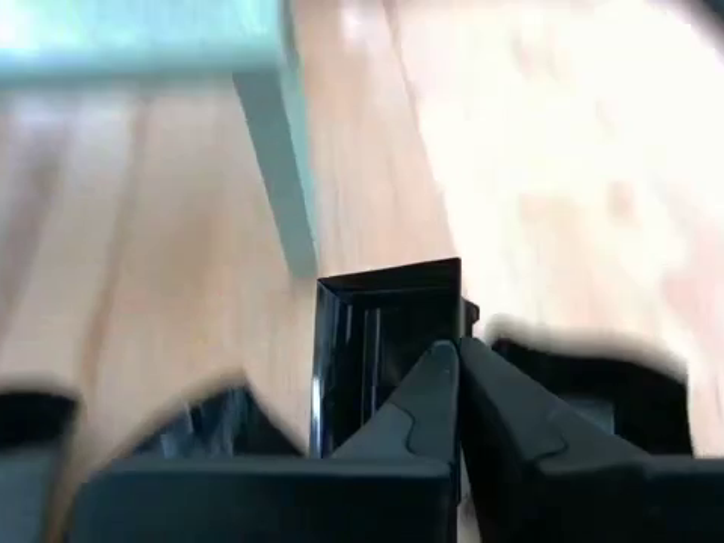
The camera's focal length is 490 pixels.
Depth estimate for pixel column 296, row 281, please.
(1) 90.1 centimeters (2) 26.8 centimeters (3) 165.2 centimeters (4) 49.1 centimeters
(2)
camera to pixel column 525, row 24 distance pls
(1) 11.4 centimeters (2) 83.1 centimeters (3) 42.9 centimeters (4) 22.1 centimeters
(3)
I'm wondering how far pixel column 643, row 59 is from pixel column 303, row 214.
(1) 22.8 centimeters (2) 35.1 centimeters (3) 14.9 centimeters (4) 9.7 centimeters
(2)
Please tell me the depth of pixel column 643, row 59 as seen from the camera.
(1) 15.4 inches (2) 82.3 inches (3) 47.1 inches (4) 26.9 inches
(1)
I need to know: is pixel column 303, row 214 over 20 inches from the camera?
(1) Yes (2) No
(2)
